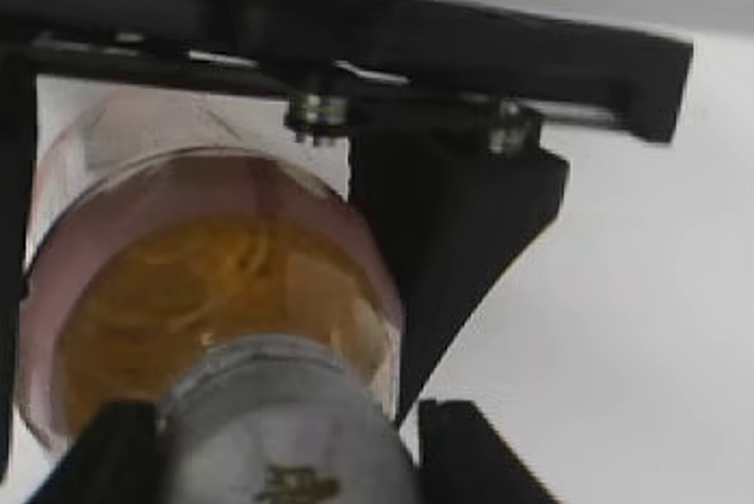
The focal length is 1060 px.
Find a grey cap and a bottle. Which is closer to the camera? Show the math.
Grey cap: pixel (292, 492), depth ≈ 10.4 cm
Bottle: pixel (206, 282), depth ≈ 14.3 cm
Compare the depths: 10.4 < 14.3
Answer: grey cap
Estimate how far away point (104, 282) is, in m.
0.146
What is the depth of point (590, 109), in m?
0.184
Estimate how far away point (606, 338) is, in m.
0.357
